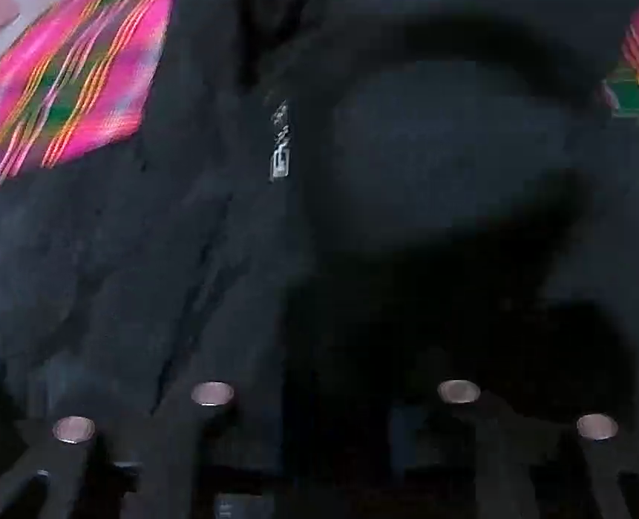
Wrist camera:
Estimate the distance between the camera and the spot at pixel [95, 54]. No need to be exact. Roughly 47 centimeters.
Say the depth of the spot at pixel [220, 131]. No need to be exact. The depth is 29 centimeters.
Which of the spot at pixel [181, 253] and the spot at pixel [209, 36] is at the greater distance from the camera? The farther one is the spot at pixel [209, 36].
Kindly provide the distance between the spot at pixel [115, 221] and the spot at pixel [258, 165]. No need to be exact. They're about 10 centimeters apart.
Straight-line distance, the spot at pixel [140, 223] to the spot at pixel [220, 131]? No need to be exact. That's roughly 8 centimeters.
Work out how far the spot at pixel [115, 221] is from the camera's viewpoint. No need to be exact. I'd estimate 27 centimeters.
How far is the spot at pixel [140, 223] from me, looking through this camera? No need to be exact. Approximately 26 centimeters.
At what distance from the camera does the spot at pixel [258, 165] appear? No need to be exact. Approximately 27 centimeters.
